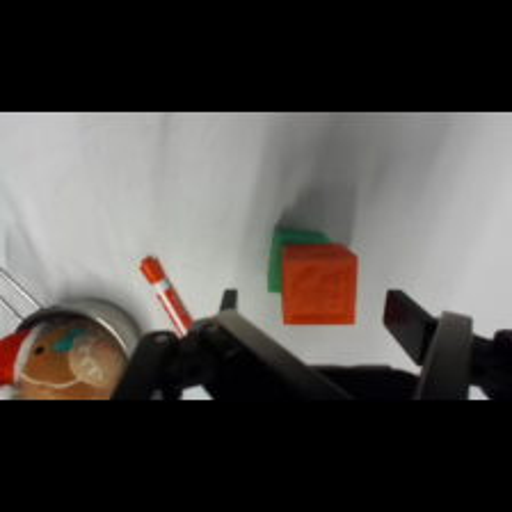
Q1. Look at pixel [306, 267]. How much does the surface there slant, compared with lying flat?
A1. 6°.

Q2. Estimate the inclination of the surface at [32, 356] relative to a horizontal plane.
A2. 38°.

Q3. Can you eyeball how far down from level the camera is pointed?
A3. 75°.

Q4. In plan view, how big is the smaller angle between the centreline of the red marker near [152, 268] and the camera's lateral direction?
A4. 65°.

